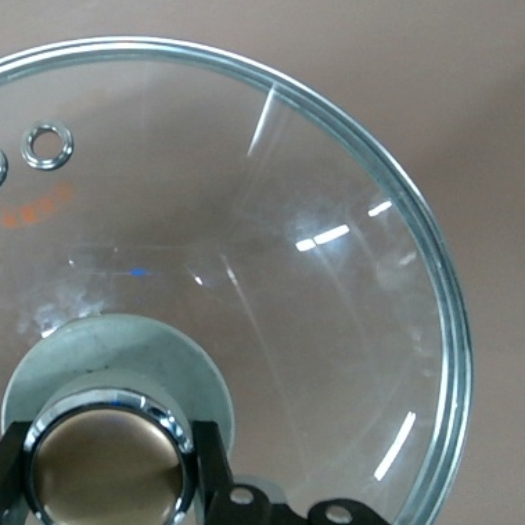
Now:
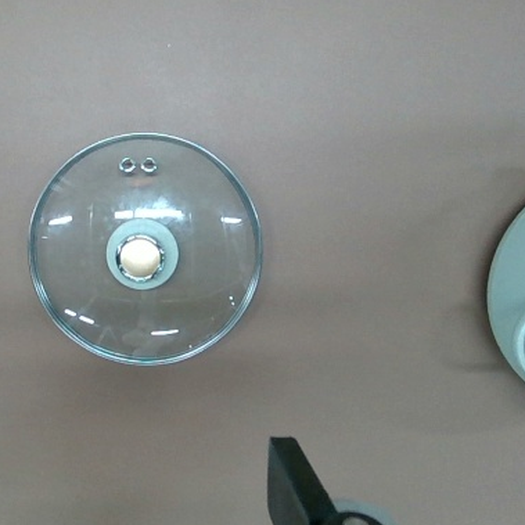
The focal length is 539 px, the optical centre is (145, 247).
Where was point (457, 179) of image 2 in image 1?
[514, 52]
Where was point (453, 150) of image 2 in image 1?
[502, 16]
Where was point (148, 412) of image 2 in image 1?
hidden
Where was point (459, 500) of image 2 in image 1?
out of view
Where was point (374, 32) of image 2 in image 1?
out of view
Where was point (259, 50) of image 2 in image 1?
out of view
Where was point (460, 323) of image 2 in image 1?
out of view
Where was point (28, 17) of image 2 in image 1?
out of view
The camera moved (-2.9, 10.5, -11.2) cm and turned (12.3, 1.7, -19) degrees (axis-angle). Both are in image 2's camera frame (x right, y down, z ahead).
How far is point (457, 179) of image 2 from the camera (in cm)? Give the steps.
In image 1: (514, 52)
Lens distortion: small
Without the rotation = (514, 52) rotated by (-12.3, -1.7, 19) degrees = (504, 295)
Disparity in y = 295 - 179 = 116 px
Pixels from centre = 295 - 247 = 48 px
Depth = (focal length × move down - pixels from centre × move ahead) / disparity = (539 × 10.5 - 48 × (-11.2)) / 116 = (5659.5 - (-537.6)) / 116 = 6197.1 / 116 = 53.4 cm
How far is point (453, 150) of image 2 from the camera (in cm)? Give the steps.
In image 1: (502, 16)
Lens distortion: small
Without the rotation = (502, 16) rotated by (-12.3, -1.7, 19) degrees = (499, 260)
Disparity in y = 260 - 150 = 110 px
Pixels from centre = 260 - 247 = 13 px
Depth = (focal length × move down - pixels from centre × move ahead) / disparity = (539 × 10.5 - 13 × (-11.2)) / 110 = (5659.5 - (-145.6)) / 110 = 5805.1 / 110 = 52.8 cm
